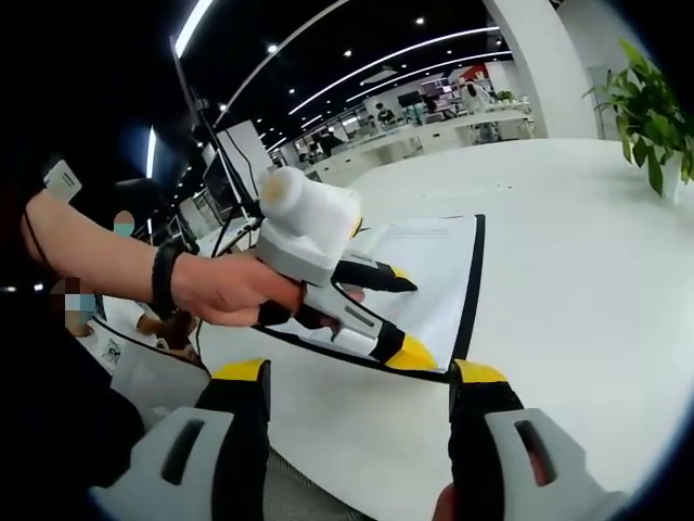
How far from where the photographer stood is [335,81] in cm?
420.2

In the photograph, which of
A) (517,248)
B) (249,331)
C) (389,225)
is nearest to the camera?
(517,248)

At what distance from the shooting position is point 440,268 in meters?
0.303

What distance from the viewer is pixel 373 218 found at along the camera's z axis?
576 millimetres

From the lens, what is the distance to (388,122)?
16.444 ft

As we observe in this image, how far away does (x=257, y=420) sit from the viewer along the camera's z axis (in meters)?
0.089

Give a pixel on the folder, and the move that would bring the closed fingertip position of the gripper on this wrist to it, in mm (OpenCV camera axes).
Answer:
[474,281], offset (146, -41, 137)

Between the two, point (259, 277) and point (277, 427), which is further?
point (277, 427)

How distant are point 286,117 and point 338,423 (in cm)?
619.2

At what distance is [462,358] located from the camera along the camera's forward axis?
0.191m

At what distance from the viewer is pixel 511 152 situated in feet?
2.007

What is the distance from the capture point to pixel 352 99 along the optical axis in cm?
486.7

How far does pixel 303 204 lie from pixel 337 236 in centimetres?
3.3

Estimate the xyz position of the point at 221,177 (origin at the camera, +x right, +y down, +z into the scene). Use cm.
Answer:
(-41.2, -27.1, 58.2)

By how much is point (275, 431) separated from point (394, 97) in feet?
21.946

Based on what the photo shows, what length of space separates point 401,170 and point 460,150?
0.980ft

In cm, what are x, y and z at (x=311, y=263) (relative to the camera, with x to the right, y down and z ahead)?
(-3.1, -0.2, 15.8)

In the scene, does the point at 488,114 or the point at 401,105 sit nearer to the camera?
the point at 488,114
